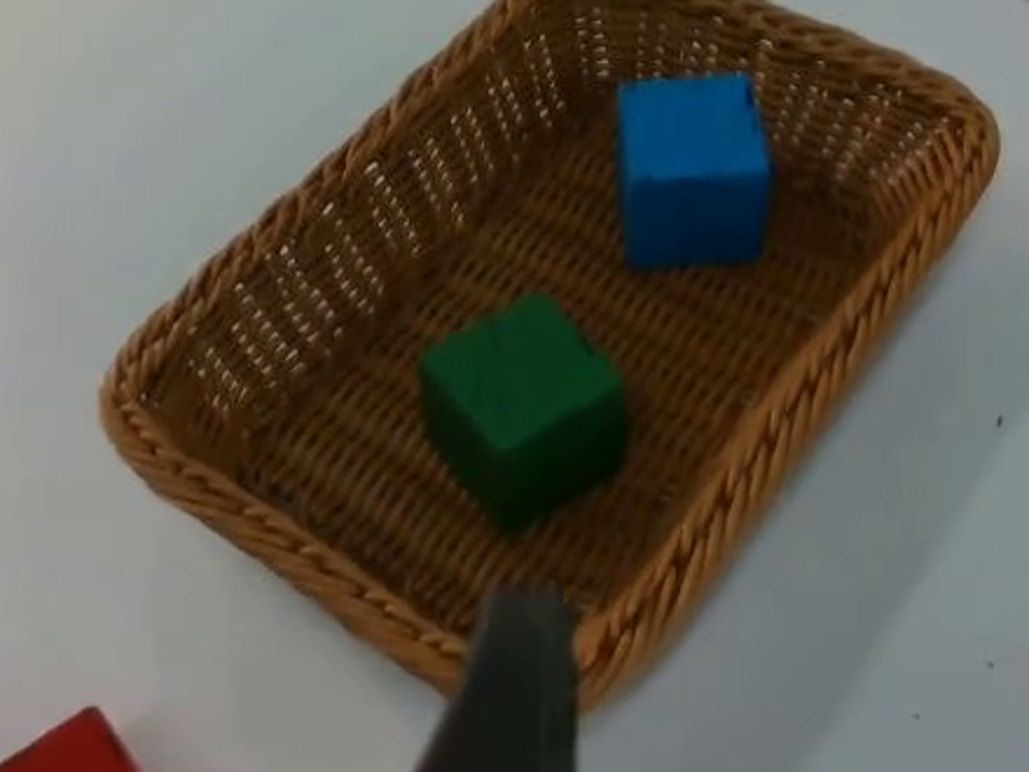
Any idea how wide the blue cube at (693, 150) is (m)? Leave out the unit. 0.051
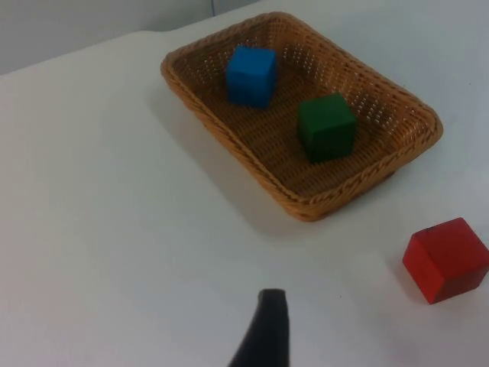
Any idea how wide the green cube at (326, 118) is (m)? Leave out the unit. 0.067
